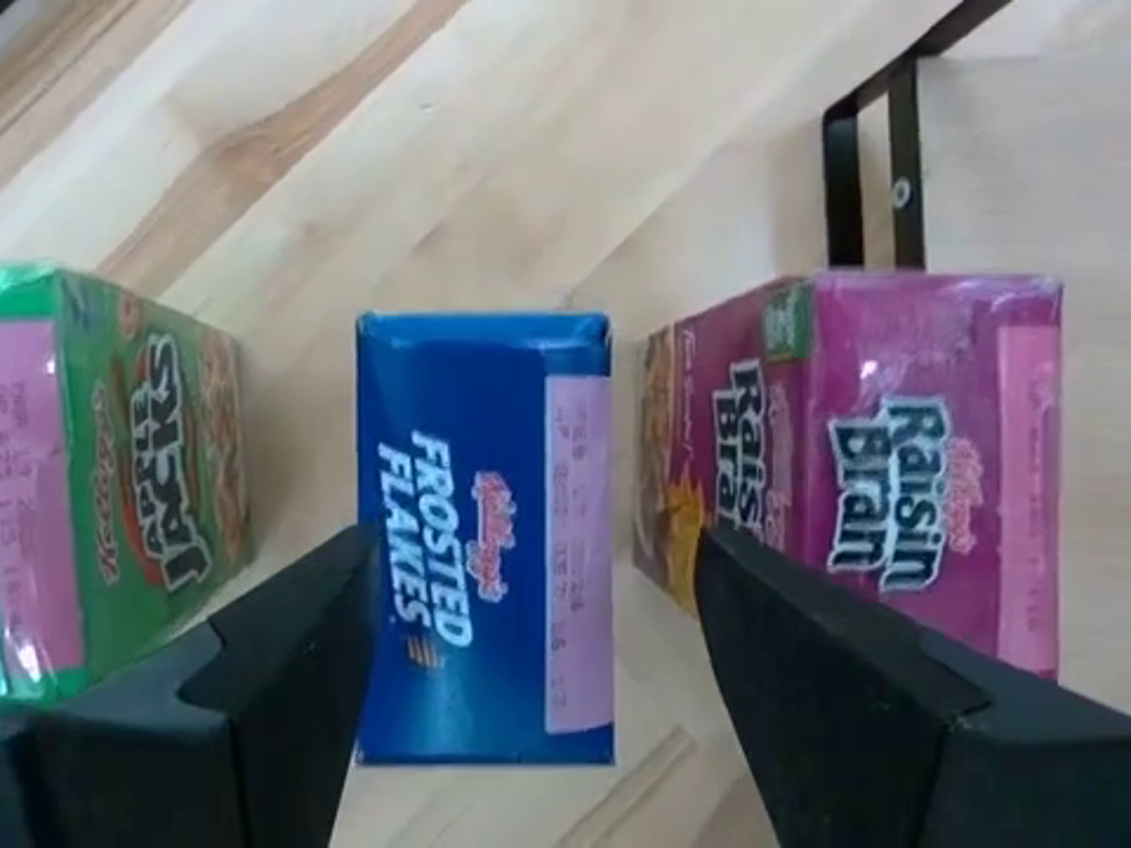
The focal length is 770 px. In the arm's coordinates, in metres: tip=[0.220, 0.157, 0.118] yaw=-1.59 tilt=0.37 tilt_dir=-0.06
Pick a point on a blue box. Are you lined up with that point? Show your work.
Blue box: pixel (486, 531)
Spot straight below the gripper: (544, 557)
Offset right in the image ≈ -0.009 m
Offset up in the image ≈ 0.004 m
Image right, in the arm's axes = (cos(yaw), sin(yaw)) = (cos(-1.59), sin(-1.59)) = (-0.019, -1.000)
Image up, in the arm's axes = (-sin(yaw), cos(yaw)) = (1.000, -0.019)
Move = offset right × image right + offset up × image up = -0.009 × (-0.019, -1.000) + 0.004 × (1.000, -0.019) = (0.004, 0.009) m
Target = tip + move = (0.220, 0.157) + (0.004, 0.009) = (0.224, 0.166) m
Length of the move = √(0.004² + 0.009²) = 0.010 m
Lined up (within 0.02 m)? 0.010 < 0.02, so yes
